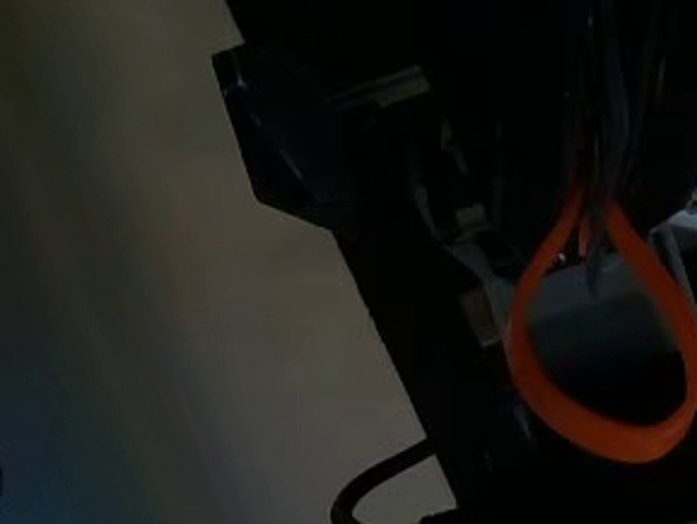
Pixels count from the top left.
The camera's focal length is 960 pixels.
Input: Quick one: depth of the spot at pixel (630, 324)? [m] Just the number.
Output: 0.211
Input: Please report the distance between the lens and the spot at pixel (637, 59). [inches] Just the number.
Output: 3.0
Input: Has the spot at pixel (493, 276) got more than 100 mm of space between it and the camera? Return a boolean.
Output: True
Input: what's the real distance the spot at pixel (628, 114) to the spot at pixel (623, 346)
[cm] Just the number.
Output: 14.0
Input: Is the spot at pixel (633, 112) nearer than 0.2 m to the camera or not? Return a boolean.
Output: True
